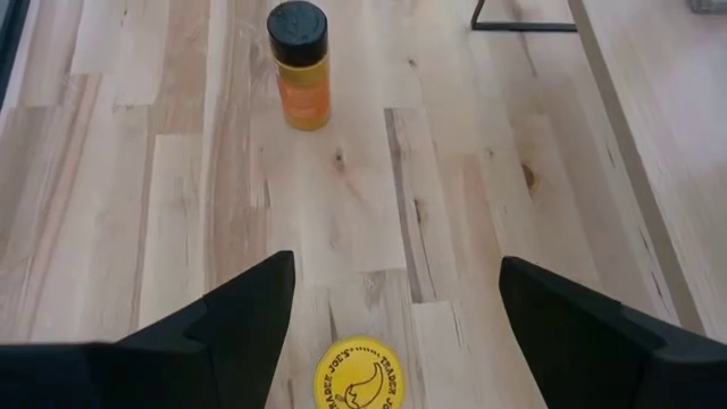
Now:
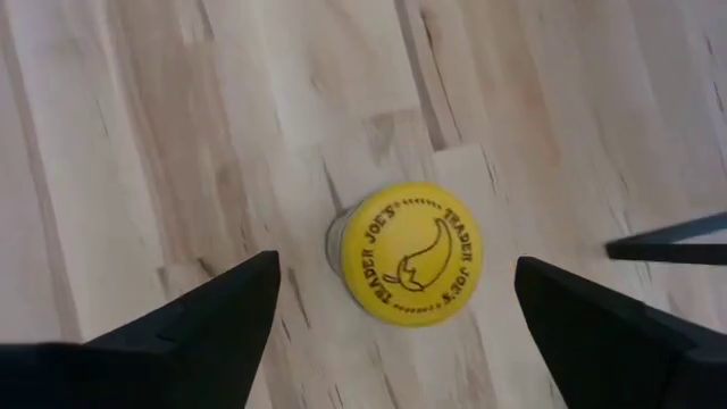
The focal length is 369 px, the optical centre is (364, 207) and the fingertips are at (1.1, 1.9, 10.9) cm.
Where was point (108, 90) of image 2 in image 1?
[195, 233]
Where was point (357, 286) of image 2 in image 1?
[319, 400]
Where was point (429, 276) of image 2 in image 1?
[365, 400]
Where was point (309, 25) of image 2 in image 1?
[334, 203]
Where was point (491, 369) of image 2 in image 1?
out of view
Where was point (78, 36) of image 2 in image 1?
[186, 198]
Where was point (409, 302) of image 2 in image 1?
out of view
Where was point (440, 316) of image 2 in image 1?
out of view
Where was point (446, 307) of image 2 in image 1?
out of view
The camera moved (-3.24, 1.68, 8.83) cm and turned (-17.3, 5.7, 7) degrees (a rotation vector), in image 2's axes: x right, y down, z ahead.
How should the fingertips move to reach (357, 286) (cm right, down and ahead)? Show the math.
Same point in image 1: (319, 400)
Lens distortion: small
Without the rotation = (319, 400) rotated by (17.3, -5.7, -7) degrees = (303, 282)
Shift in x = 303 - 357 = -54 px
Pixels from centre = 303 - 364 = -61 px
Depth = (focal length · move right - pixels from centre · move ahead) / shift = (369 · (-3.24) - (-61) · 8.83) / (-54) = (-1195.56 - (-538.63)) / (-54) = -656.93 / (-54) = 12.2 cm
Right of the camera = (x - centre x) · depth / focal length = (357 - 364) · 12.2 / 369 = -0.2 cm
Down from the camera = (y - centre y) · depth / focal length = (286 - 207) · 12.2 / 369 = 2.6 cm
From the fingertips = (right, down, depth) - fingertips = (-0.2, 2.6, 12.2) - (1.1, 1.9, 10.9) = (-1.3, 0.7, 1.3) cm
Between the fingers? maybe
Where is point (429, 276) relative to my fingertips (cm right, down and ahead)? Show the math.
Same point in image 1: (365, 400)
Lens distortion: small
Without the rotation = (365, 400) rotated by (17.3, -5.7, -7) degrees = (345, 275)
Shift in x = 345 - 429 = -84 px
Pixels from centre = 345 - 364 = -19 px
Depth = (focal length · move right - pixels from centre · move ahead) / shift = (369 · (-3.24) - (-19) · 8.83) / (-84) = (-1195.56 - (-167.77)) / (-84) = -1027.79 / (-84) = 12.2 cm
Right of the camera = (x - centre x) · depth / focal length = (429 - 364) · 12.2 / 369 = 2.1 cm
Down from the camera = (y - centre y) · depth / focal length = (276 - 207) · 12.2 / 369 = 2.3 cm
From the fingertips = (right, down, depth) - fingertips = (2.1, 2.3, 12.2) - (1.1, 1.9, 10.9) = (1.0, 0.4, 1.3) cm
Between the fingers? maybe
